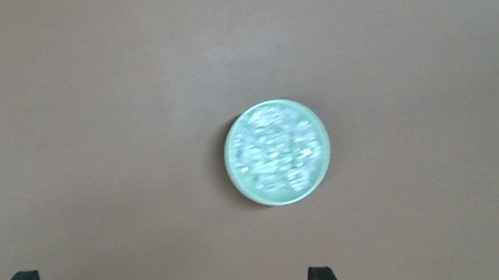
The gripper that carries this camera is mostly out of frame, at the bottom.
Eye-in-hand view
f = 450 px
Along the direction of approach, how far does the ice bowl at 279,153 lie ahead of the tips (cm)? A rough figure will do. 43 centimetres
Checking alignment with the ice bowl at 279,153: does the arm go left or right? right
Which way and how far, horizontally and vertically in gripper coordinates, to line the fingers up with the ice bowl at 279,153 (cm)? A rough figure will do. right by 11 centimetres / down by 4 centimetres
